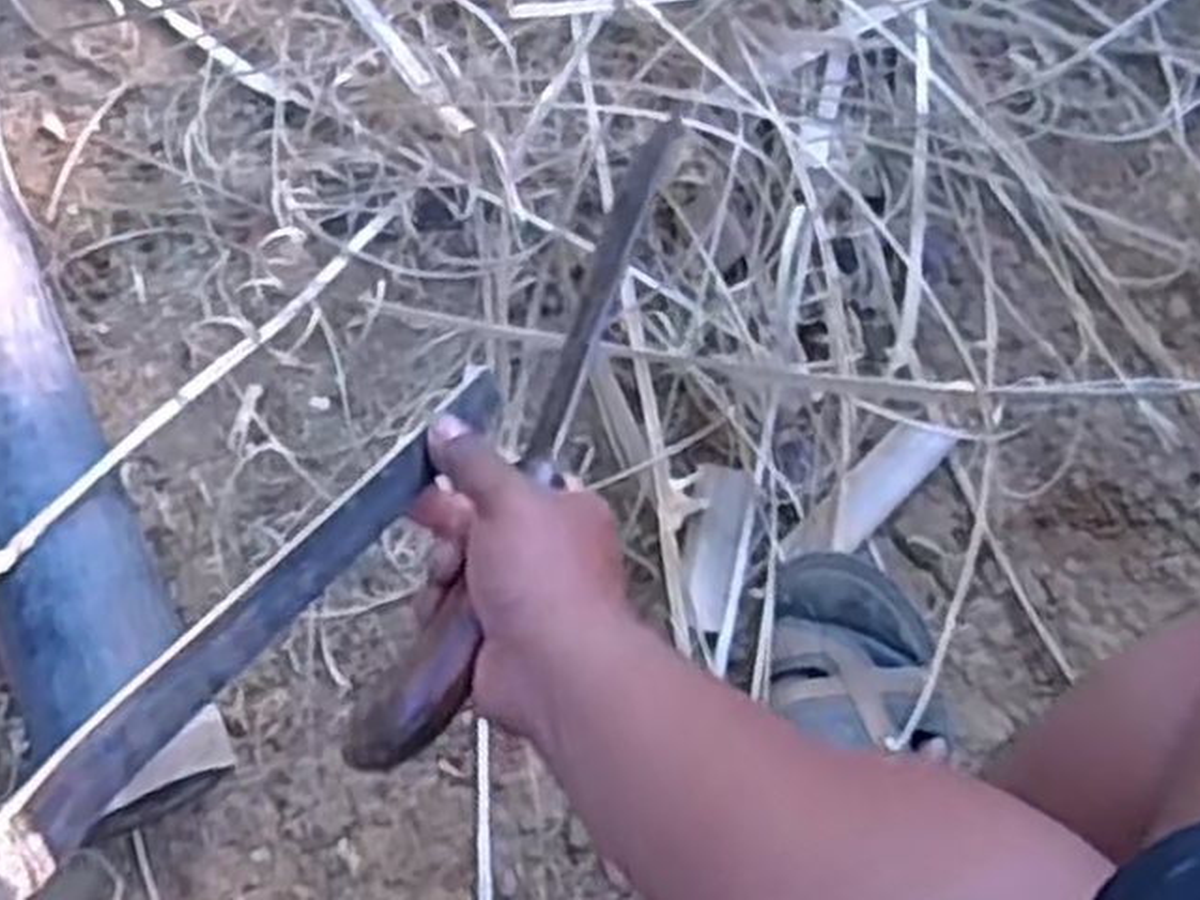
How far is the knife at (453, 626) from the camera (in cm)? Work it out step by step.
Edge pixels: (683, 127), (359, 771)
Real size parallel to the image plane ≈ 34.6 cm
Size in pixels = √((683 - 359)² + (771 - 127)²) = 721 px
Focal length ≈ 1340 px
Depth = focal length × real size / size in pixels = 1340 × 34.6 / 721 = 64.3 cm
